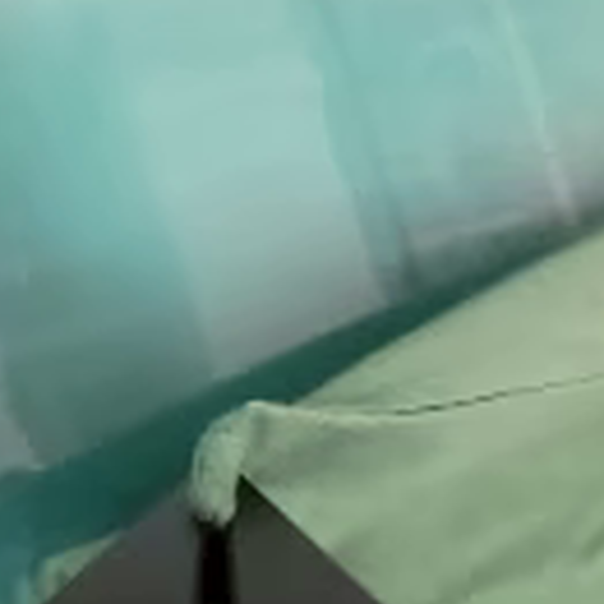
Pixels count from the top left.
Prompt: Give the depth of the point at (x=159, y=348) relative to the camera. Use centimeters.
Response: 26.8 cm

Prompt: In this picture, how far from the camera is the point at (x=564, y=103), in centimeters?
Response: 33.7 cm

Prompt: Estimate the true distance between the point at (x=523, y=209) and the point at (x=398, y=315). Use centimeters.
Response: 5.4 cm

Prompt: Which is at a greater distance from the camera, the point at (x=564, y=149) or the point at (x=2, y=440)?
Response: The point at (x=564, y=149)

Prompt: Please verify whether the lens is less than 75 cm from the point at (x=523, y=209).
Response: Yep

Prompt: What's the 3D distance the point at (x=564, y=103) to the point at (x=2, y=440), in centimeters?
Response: 19.3 cm

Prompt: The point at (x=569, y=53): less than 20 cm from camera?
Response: Nope

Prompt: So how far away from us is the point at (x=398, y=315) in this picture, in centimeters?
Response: 30.0 cm

